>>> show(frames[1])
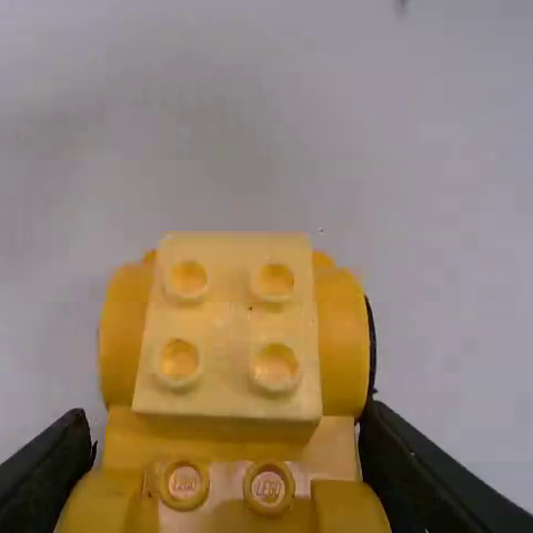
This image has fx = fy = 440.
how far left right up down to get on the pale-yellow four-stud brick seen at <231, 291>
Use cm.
In its own frame, the gripper should go toward the pale-yellow four-stud brick seen at <231, 291> by 0.1 centimeters to the right and 3.4 centimeters up.
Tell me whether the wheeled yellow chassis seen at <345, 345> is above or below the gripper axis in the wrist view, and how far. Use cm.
To bring the jaws onto the wheeled yellow chassis seen at <345, 345> vertically in the wrist view, the gripper should travel 2.3 centimeters up.
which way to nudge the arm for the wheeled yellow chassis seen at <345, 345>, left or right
The lateral correction needed for the wheeled yellow chassis seen at <345, 345> is to the right.
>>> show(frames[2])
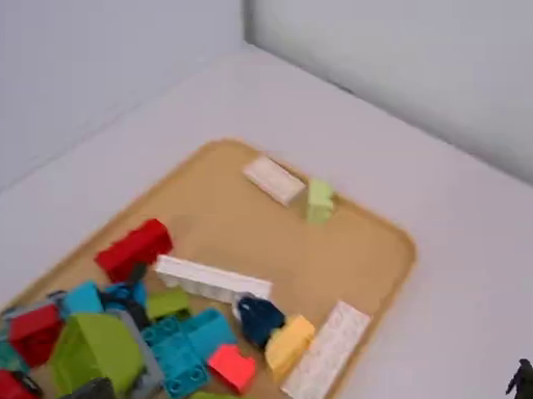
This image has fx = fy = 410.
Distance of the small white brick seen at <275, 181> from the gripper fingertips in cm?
Measured at the fingertips, my distance to the small white brick seen at <275, 181> is 36.2 centimeters.
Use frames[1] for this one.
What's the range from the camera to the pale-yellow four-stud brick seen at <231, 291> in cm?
From the lens, the pale-yellow four-stud brick seen at <231, 291> is about 8.1 centimeters away.
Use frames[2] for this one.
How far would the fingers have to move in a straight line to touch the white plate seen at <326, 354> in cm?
From the fingertips, the distance to the white plate seen at <326, 354> comes to 25.1 centimeters.
